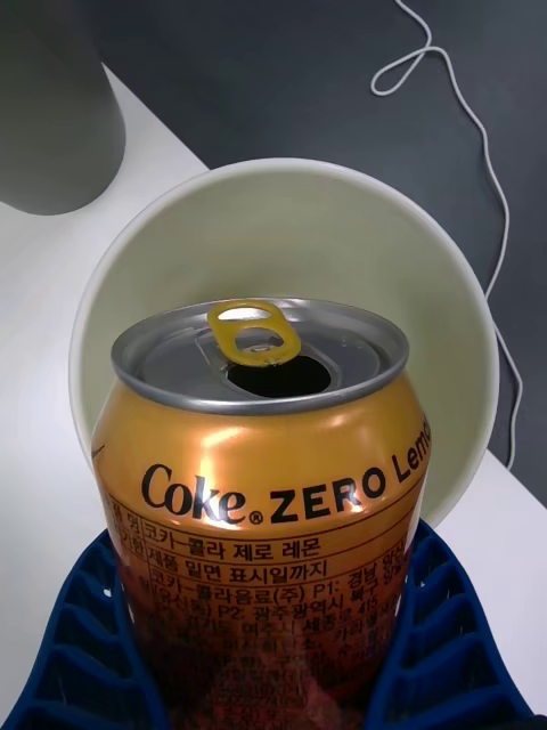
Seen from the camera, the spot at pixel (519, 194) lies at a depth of 64.0 cm.
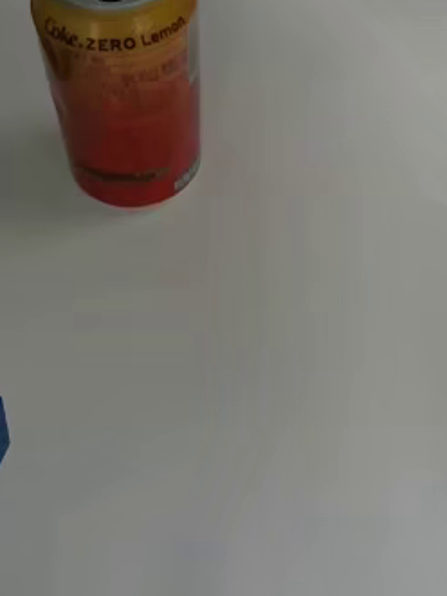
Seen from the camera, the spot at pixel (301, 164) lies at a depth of 36.9 cm.
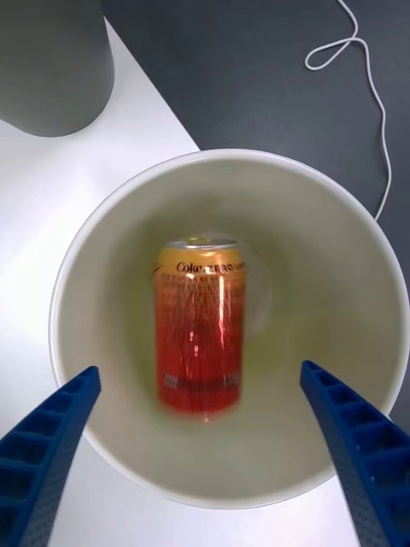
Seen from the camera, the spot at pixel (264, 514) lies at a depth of 44.0 cm.
